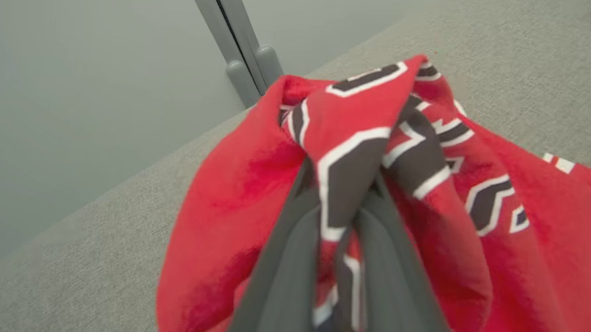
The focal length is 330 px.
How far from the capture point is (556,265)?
0.445 ft

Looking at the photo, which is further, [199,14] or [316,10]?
[316,10]

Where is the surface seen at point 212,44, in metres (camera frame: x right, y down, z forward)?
(-0.151, -0.223, 0.588)

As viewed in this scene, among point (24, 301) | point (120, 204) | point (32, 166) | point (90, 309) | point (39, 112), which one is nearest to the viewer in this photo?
point (90, 309)

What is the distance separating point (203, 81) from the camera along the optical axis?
24.66 inches

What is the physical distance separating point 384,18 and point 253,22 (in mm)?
332

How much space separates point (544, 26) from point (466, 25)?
0.247 feet

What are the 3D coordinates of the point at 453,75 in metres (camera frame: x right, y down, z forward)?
(0.145, -0.083, 0.275)

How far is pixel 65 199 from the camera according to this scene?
0.640 meters

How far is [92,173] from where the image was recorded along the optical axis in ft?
2.079

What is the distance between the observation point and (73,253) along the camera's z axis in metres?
0.273

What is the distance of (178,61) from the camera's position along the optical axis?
1.896ft

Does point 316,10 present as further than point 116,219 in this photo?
Yes

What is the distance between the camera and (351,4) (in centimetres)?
66.5

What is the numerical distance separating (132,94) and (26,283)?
1.271 ft

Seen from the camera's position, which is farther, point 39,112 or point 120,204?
point 39,112

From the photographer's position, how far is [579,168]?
0.595ft

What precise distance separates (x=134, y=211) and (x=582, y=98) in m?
0.374

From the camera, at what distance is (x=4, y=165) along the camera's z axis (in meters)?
0.548

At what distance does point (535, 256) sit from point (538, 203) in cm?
4.5

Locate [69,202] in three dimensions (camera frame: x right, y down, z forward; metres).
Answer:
(-0.421, 0.066, 0.647)

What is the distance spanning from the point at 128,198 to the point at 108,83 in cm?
33.9

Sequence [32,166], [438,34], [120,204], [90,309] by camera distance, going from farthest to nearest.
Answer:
[32,166] > [438,34] > [120,204] > [90,309]
